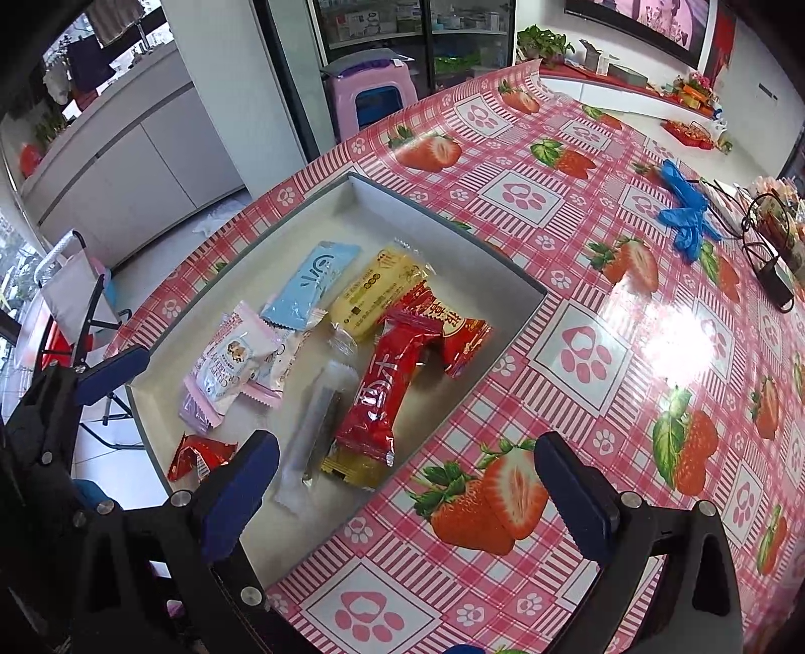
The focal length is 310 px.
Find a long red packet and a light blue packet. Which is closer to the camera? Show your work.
Long red packet: pixel (365, 432), depth ≈ 16.1 cm
Light blue packet: pixel (292, 307), depth ≈ 20.5 cm
Depths: 16.1 < 20.5
Closer to the camera: long red packet
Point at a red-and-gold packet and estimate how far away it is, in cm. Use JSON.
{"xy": [465, 334], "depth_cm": 18.9}
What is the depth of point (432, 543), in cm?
16.3
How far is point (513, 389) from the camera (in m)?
0.199
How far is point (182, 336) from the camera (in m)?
0.213
